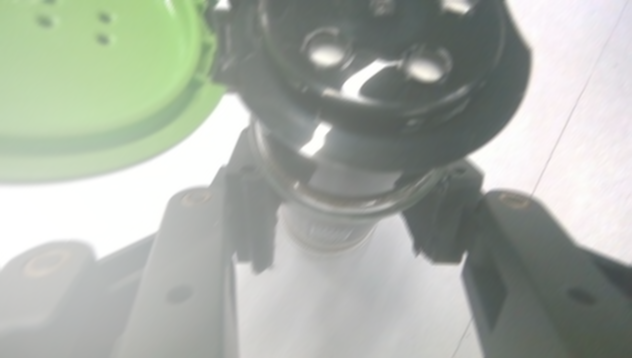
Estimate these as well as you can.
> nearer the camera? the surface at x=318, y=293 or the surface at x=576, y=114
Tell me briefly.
Closer: the surface at x=318, y=293
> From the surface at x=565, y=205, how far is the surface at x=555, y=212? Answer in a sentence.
They're about 0.7 cm apart.
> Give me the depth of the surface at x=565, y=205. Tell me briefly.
Looks like 14.2 cm.
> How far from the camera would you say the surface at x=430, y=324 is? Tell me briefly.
Around 12.4 cm.
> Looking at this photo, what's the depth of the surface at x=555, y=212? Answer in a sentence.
The surface at x=555, y=212 sits about 14.0 cm away.
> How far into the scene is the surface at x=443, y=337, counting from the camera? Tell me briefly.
Looks like 12.3 cm.
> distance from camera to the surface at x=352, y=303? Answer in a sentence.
The camera is 12.6 cm from the surface at x=352, y=303.
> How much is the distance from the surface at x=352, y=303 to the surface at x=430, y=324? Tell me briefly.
Around 3.1 cm.
